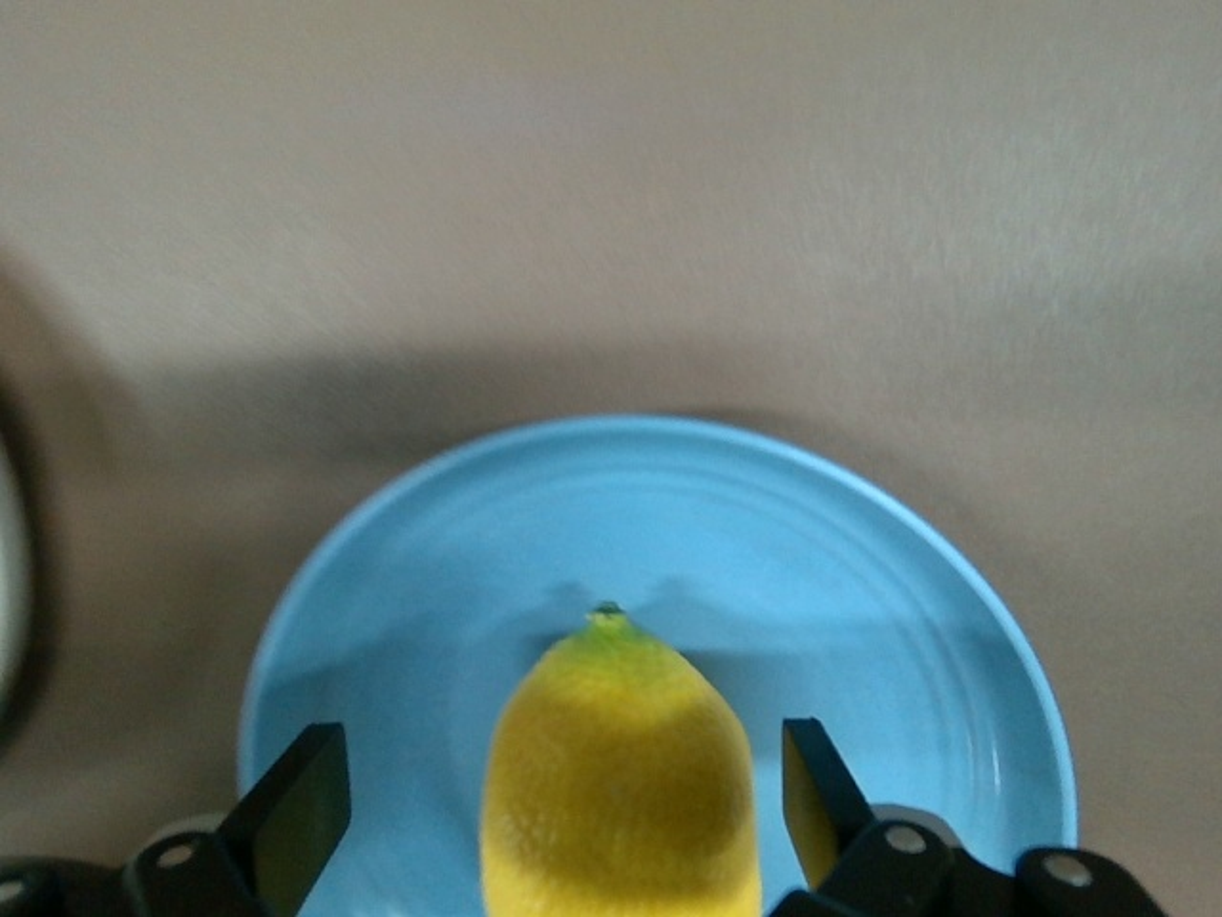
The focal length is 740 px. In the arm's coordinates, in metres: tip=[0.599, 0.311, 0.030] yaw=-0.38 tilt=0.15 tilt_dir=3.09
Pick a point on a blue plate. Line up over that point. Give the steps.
Blue plate: pixel (804, 591)
Where the gripper would land: (567, 730)
Error right in the image ≈ 0.054 m
Error up in the image ≈ 0.024 m
Image right, in the arm's axes = (cos(yaw), sin(yaw)) = (cos(-0.38), sin(-0.38)) = (0.929, -0.371)
Image up, in the arm's axes = (-sin(yaw), cos(yaw)) = (0.371, 0.929)
Move = error right × image right + error up × image up = 0.054 × (0.929, -0.371) + 0.024 × (0.371, 0.929) = (0.059, 0.002) m
Target = tip + move = (0.599, 0.311) + (0.059, 0.002) = (0.658, 0.313) m
Length of the move = √(0.059² + 0.002²) = 0.059 m
Lined up before the move (within 0.02 m)? 0.059 ≥ 0.02, so no
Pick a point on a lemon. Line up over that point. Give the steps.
Lemon: pixel (617, 812)
Where the gripper would land: (567, 730)
Error right in the image ≈ 0.014 m
Error up in the image ≈ -0.002 m
Image right, in the arm's axes = (cos(yaw), sin(yaw)) = (cos(-0.38), sin(-0.38)) = (0.929, -0.371)
Image up, in the arm's axes = (-sin(yaw), cos(yaw)) = (0.371, 0.929)
Move = error right × image right + error up × image up = 0.014 × (0.929, -0.371) + (-0.002) × (0.371, 0.929) = (0.012, -0.007) m
Target = tip + move = (0.599, 0.311) + (0.012, -0.007) = (0.611, 0.304) m
Length of the move = √(0.012² + (-0.007)²) = 0.014 m
Lined up before the move (within 0.02 m)? 0.014 < 0.02, so yes
